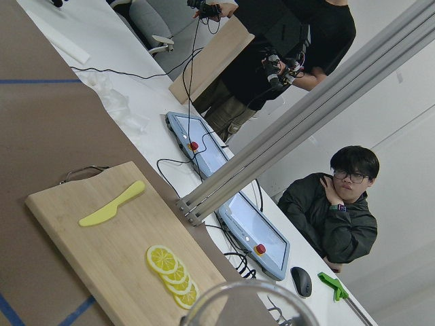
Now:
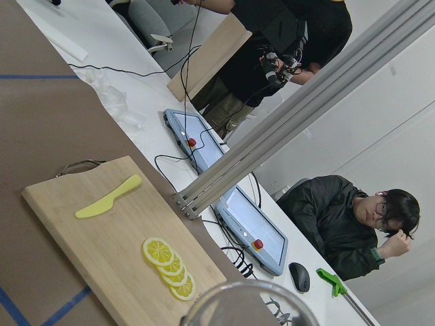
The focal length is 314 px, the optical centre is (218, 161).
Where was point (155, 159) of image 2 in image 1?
[157, 164]
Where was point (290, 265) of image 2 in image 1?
[292, 269]
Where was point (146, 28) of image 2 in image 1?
[147, 29]
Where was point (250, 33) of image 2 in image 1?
[252, 36]
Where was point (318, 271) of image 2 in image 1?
[320, 275]
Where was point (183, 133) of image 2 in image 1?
[185, 136]
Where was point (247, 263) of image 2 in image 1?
[249, 269]
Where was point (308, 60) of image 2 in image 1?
[311, 64]
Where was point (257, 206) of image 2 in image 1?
[259, 210]
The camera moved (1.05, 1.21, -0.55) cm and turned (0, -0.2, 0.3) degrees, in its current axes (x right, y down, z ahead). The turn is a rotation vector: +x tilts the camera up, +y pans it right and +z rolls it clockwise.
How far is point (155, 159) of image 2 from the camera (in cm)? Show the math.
Match in image 1: (157, 164)
Lens distortion: small
Without the rotation = (157, 164) rotated by (0, 0.2, -0.3) degrees = (158, 164)
Shift in y = 164 - 159 = 5 px, too small to triangulate
Depth by eye ≈ 93.5 cm
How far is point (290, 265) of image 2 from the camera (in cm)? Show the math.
Match in image 1: (292, 269)
Lens distortion: small
Without the rotation = (292, 269) rotated by (0, 0.2, -0.3) degrees = (294, 269)
Shift in x = 294 - 290 = 4 px, too small to triangulate
Depth by eye ≈ 109.2 cm
